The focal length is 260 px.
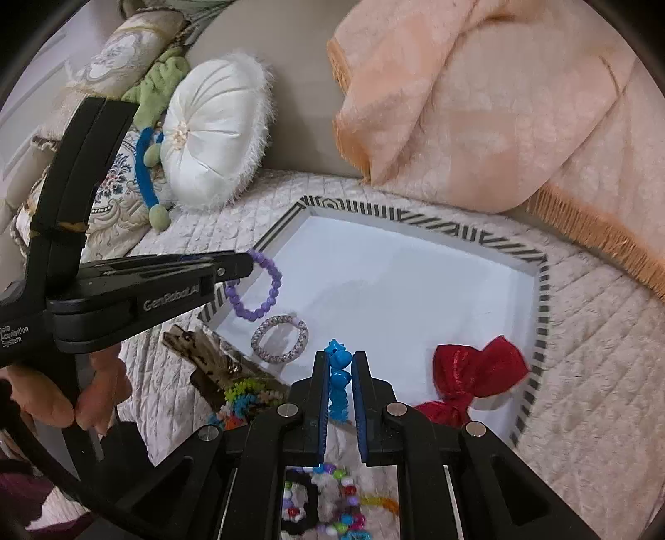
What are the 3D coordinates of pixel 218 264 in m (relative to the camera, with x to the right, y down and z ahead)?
(-0.073, -0.019, 0.150)

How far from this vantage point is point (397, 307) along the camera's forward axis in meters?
0.251

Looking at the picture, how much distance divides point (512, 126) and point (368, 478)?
384mm

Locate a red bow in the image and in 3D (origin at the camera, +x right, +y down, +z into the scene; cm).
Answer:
(474, 378), at (10.9, 6.5, 17.1)

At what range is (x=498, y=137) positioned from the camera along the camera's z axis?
214 mm

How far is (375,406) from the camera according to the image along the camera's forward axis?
0.081 metres

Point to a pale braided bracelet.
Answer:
(281,339)

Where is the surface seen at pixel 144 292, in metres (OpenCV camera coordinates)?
(-0.068, -0.001, 0.074)

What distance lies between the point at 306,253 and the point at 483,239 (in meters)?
0.217

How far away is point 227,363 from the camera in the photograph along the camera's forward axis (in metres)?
0.230

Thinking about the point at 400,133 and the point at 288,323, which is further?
the point at 400,133

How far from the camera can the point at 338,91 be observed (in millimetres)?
334

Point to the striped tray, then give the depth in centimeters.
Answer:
[420, 222], 28.0 centimeters

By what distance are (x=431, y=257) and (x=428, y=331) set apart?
9.4 cm

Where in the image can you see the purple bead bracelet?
(260,287)

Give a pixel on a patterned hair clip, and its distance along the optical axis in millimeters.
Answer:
(200, 353), 213 millimeters

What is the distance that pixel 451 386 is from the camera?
179mm

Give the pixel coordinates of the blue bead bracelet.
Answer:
(338,376)

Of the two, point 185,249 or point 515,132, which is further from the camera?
point 185,249

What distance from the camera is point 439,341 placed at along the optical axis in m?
0.220

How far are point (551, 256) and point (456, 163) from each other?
175 mm

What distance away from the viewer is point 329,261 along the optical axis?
30.8cm

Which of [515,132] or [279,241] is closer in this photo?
[515,132]
